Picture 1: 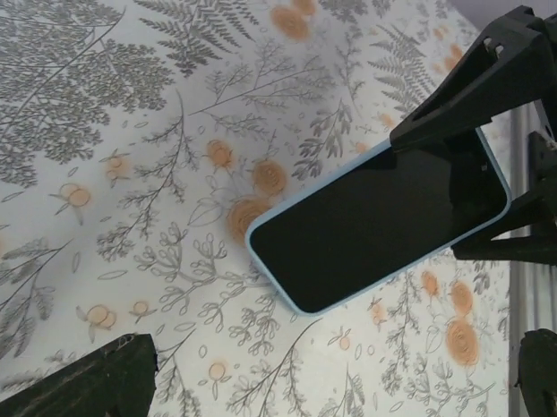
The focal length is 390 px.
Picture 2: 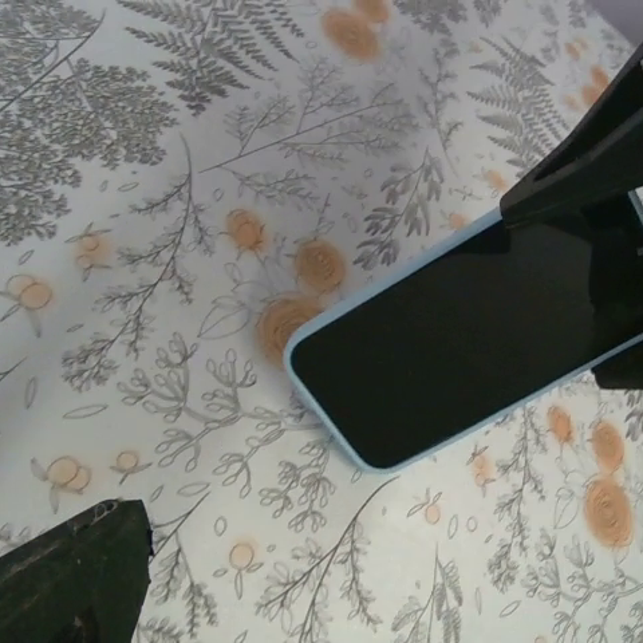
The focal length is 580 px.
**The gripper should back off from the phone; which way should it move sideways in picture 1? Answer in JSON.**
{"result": "left"}

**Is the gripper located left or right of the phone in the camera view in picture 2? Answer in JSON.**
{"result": "left"}

